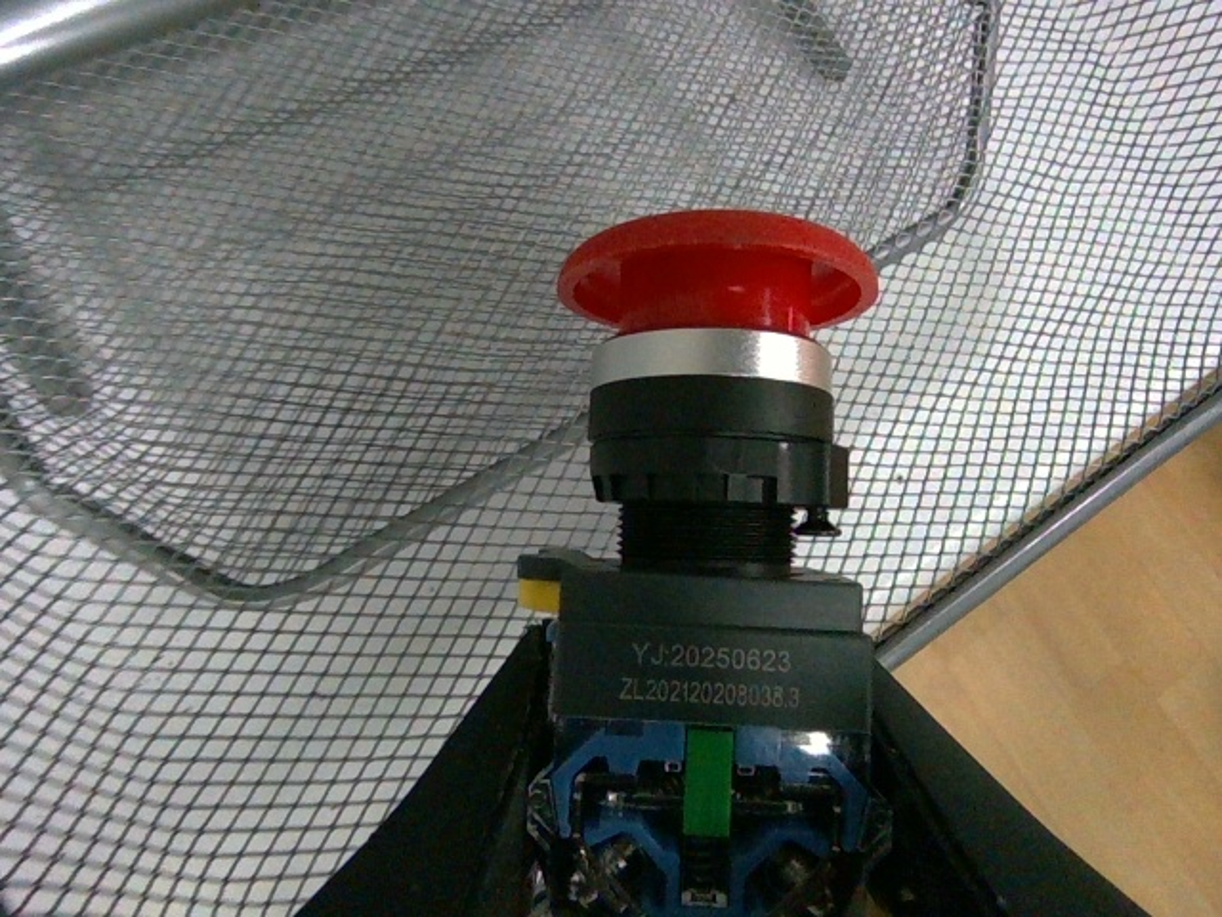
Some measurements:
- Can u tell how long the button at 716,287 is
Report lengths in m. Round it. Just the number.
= 0.03
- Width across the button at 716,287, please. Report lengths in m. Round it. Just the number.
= 0.01
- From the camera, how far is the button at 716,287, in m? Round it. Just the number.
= 0.08
